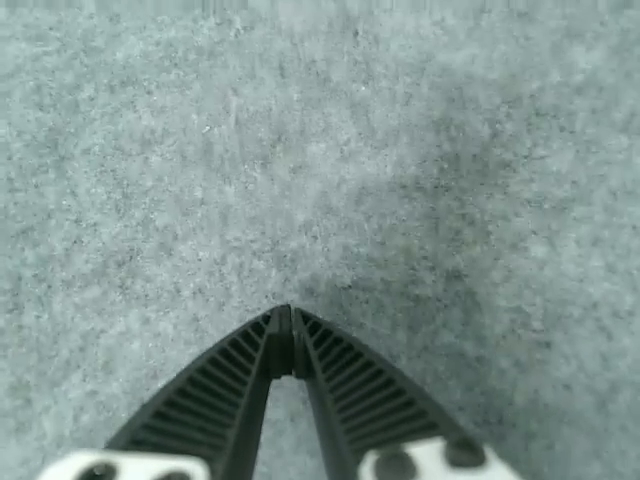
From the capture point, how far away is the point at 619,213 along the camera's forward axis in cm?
15.7

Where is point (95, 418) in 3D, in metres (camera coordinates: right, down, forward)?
(-0.076, 0.061, 0.154)

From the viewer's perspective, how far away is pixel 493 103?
6.87 inches

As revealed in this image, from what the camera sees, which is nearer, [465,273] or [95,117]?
[465,273]

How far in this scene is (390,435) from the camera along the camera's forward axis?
0.082 meters

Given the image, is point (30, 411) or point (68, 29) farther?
point (68, 29)

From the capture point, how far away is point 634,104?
168 mm

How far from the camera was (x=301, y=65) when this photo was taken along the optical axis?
188mm

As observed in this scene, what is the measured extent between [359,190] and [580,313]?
8.5cm

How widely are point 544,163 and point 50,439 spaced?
0.654 ft

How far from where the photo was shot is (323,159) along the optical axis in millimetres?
175

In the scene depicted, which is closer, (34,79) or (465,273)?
(465,273)

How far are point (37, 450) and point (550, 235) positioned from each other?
19.1cm

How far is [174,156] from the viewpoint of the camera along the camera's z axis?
0.182 meters

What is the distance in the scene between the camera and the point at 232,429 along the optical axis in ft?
0.280

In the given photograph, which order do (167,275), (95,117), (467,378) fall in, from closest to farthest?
(467,378), (167,275), (95,117)

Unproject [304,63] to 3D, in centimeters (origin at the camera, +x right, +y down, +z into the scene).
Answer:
(-0.6, -7.4, 18.9)

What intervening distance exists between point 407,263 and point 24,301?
14.3 cm

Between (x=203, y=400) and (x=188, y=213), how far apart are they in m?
0.096

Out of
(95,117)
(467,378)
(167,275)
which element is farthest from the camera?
(95,117)

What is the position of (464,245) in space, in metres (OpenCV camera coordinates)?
(0.052, 0.002, 0.160)

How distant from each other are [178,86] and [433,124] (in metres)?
0.107

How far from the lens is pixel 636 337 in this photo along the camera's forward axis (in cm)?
14.5
